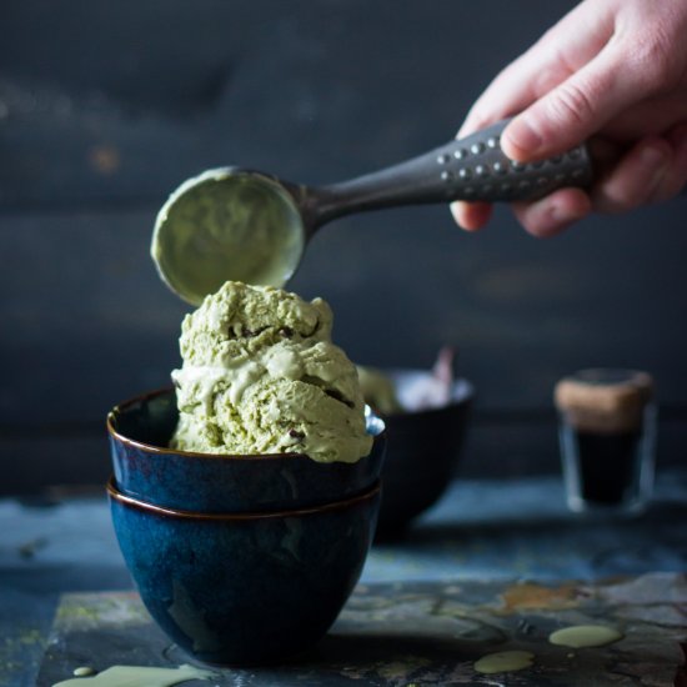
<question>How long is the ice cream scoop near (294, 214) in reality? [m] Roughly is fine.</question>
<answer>The longest side of the ice cream scoop near (294, 214) is approximately 0.18 meters.</answer>
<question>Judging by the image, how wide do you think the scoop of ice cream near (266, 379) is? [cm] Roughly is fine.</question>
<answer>The breadth of the scoop of ice cream near (266, 379) is about 8 centimeters.</answer>
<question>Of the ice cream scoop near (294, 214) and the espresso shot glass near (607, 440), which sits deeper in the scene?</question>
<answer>Of the ice cream scoop near (294, 214) and the espresso shot glass near (607, 440), the more distant from the viewpoint is the espresso shot glass.</answer>
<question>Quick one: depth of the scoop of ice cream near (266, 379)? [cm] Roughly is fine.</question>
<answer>Along the camera's viewing axis, the scoop of ice cream near (266, 379) is 61 centimeters out.</answer>
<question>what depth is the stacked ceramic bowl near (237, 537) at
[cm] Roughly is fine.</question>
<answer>In camera coordinates, the stacked ceramic bowl near (237, 537) has a depth of 59 centimeters.</answer>
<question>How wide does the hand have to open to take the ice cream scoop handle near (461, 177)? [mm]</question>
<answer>The ice cream scoop handle near (461, 177) is approximately 24 millimeters in width.</answer>
